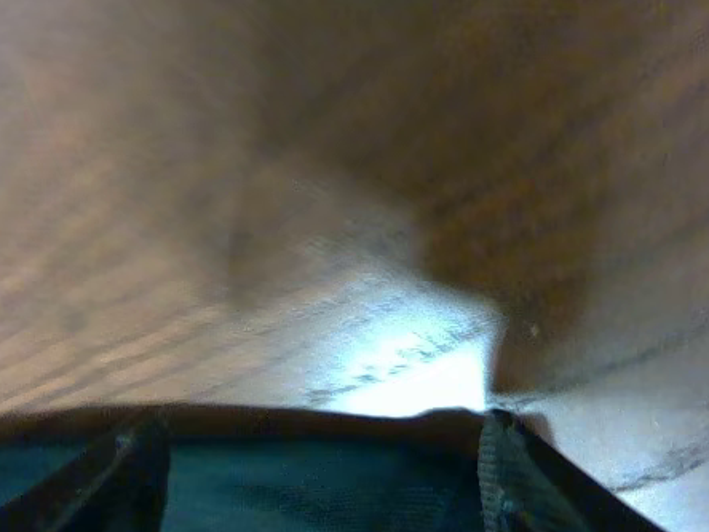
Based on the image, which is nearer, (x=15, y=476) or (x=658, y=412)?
(x=658, y=412)

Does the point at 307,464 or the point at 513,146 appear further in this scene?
the point at 307,464

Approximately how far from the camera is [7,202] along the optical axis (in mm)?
120

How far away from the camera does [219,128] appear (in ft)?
0.33

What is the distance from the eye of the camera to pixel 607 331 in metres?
0.10

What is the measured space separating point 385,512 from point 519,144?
0.08 meters

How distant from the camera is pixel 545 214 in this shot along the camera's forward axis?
9.3cm

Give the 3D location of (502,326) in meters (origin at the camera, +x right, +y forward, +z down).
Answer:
(0.028, 0.102, 0.012)

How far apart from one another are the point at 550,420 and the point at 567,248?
0.118ft

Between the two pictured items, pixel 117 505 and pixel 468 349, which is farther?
pixel 468 349

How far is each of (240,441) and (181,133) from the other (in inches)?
2.93

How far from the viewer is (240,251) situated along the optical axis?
0.360ft

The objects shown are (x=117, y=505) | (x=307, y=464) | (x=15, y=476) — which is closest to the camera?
(x=117, y=505)

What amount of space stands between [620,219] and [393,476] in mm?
70

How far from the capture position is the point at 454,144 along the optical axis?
93 mm

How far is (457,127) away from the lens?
9.2 centimetres

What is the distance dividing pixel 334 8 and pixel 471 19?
0.02 m

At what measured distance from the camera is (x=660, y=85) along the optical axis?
0.272 feet

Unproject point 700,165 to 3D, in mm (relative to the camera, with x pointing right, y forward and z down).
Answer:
(55, 85, -16)

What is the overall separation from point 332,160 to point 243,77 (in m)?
0.02

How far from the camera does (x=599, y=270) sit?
9.4cm

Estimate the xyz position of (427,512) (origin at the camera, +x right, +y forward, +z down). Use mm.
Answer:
(16, 115, 54)

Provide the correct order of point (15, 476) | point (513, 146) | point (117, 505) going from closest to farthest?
1. point (117, 505)
2. point (513, 146)
3. point (15, 476)
